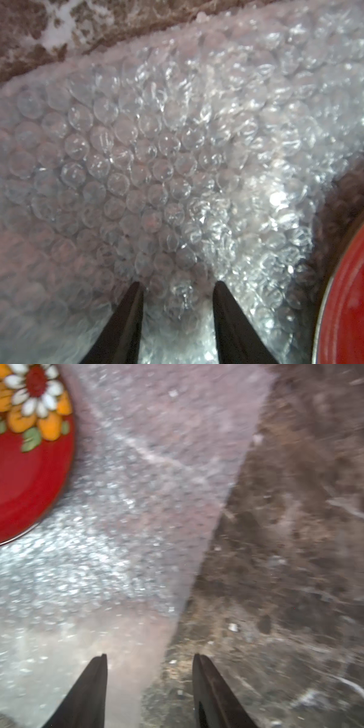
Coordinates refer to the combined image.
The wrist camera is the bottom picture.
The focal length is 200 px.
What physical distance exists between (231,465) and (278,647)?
0.159 metres

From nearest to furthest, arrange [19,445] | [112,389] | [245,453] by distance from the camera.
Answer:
[19,445]
[112,389]
[245,453]

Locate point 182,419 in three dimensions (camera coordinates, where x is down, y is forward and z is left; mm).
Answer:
(-100, 178, 1)

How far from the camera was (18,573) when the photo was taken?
0.482 ft

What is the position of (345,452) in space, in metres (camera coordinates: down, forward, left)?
(-0.078, 0.214, -0.143)

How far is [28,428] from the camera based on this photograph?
0.142 m

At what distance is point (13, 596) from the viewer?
0.146 m

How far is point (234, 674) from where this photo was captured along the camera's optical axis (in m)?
0.193

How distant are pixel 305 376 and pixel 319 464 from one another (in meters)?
0.072

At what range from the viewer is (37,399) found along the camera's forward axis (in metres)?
0.143

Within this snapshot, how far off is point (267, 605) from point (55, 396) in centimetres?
23.7

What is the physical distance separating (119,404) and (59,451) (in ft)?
0.205

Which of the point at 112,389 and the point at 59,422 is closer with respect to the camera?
the point at 59,422

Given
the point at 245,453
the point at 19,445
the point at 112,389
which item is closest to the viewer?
the point at 19,445

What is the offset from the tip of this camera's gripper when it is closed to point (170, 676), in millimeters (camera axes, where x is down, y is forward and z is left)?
(54, 86, -5)

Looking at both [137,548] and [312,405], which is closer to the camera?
[137,548]

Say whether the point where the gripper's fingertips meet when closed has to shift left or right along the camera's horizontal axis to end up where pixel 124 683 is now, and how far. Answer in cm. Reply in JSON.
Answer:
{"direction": "left", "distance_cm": 3.4}

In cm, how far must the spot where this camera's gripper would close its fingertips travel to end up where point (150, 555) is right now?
9.3

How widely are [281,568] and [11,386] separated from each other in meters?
0.264

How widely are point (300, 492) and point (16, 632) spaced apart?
271 millimetres

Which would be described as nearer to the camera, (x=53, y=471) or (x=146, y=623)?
(x=53, y=471)

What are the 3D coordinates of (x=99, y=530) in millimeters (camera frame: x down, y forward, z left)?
(-12, 163, 70)

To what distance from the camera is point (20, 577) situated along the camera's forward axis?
0.484ft

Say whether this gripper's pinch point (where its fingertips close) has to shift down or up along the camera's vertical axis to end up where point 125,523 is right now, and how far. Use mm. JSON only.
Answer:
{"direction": "up", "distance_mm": 70}

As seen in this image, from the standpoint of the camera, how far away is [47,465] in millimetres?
143

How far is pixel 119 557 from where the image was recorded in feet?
0.548

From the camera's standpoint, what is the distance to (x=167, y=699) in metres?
0.178
